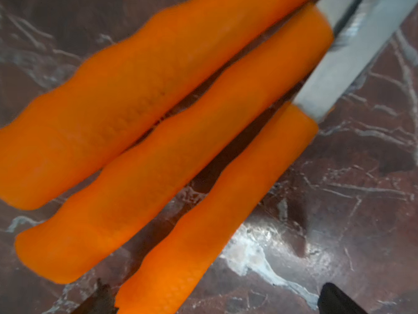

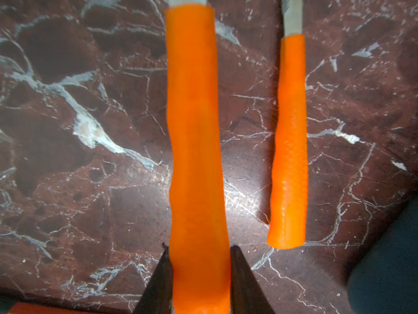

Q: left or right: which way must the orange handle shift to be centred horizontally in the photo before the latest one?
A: right
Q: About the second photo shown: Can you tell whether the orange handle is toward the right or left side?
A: right
